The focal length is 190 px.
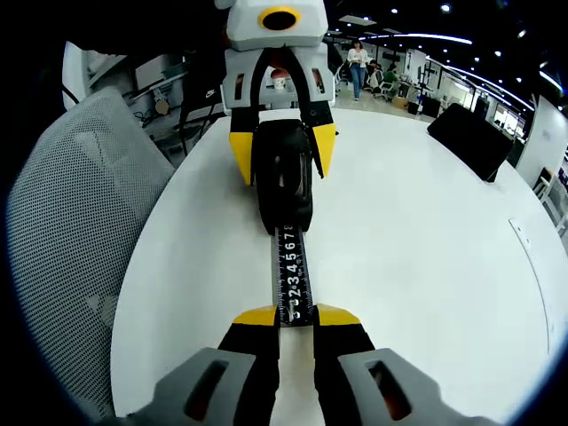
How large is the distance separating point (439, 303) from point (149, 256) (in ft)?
0.922

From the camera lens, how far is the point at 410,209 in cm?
18.7

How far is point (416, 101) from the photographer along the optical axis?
2.956m

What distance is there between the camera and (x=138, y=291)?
4.96 inches

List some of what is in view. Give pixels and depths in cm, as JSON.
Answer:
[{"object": "tape measure", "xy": [284, 177], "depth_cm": 13.6}]

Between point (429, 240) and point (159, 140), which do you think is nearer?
point (429, 240)

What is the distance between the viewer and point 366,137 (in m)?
0.319

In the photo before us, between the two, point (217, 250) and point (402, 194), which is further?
point (402, 194)

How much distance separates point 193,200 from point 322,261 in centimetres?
16.8

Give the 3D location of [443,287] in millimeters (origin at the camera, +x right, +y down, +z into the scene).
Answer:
(138, 64, 121)

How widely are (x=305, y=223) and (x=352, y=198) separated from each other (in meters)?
0.075

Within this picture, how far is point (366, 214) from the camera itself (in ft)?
0.603

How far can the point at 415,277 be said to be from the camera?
0.132 meters

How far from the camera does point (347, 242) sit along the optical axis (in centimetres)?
16.1

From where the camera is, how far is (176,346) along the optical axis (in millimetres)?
98

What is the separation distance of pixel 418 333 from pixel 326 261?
0.331 ft

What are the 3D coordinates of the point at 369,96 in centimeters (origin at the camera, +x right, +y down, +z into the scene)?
(189.1, -292.9, 356.6)

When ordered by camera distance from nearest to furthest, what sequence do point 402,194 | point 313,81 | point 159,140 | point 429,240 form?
1. point 313,81
2. point 429,240
3. point 402,194
4. point 159,140
